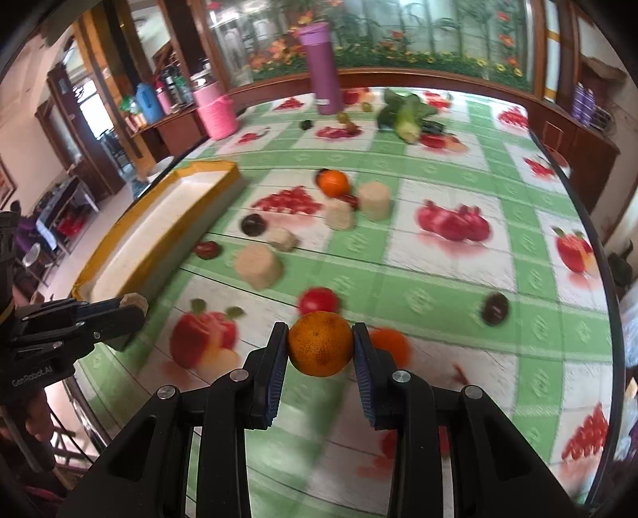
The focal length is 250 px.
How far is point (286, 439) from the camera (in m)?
0.142
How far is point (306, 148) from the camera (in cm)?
37.5
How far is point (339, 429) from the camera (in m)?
0.142
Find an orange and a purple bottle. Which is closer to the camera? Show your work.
Orange: at (319, 338), depth ≈ 10.1 cm
Purple bottle: at (319, 58), depth ≈ 36.3 cm
Comparison: 10.1 < 36.3
Answer: orange
